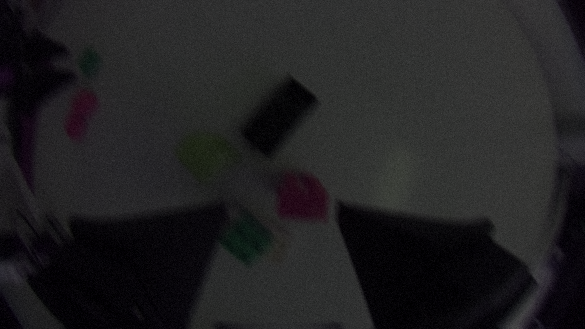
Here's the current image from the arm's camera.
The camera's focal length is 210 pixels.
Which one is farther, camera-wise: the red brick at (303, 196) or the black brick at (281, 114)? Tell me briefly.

I think the black brick.

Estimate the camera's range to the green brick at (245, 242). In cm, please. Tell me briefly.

It's 14.8 cm away.

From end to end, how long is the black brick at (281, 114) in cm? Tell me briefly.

It measures roughly 6.2 cm.

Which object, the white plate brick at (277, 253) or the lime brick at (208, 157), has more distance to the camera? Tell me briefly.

The farther one is the white plate brick.

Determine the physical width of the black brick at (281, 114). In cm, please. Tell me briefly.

Roughly 3.2 cm.

